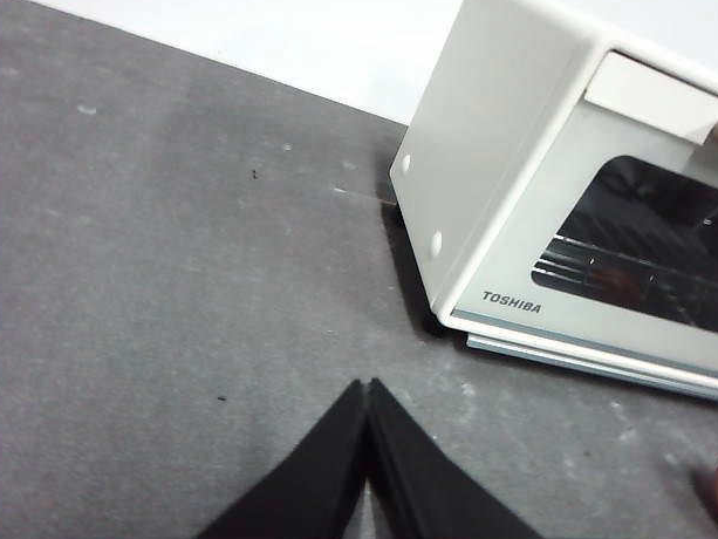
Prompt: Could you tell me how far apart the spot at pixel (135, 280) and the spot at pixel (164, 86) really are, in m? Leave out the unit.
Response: 0.315

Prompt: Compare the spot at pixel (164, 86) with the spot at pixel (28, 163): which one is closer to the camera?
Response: spot at pixel (28, 163)

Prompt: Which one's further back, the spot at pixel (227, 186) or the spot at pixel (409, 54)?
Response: spot at pixel (409, 54)

